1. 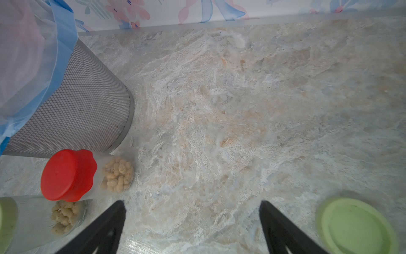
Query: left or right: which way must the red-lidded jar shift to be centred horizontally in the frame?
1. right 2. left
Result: 1
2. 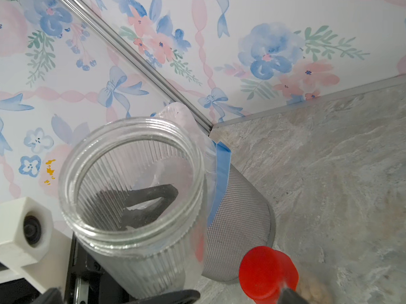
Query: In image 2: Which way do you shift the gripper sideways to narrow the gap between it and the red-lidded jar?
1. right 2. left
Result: 1
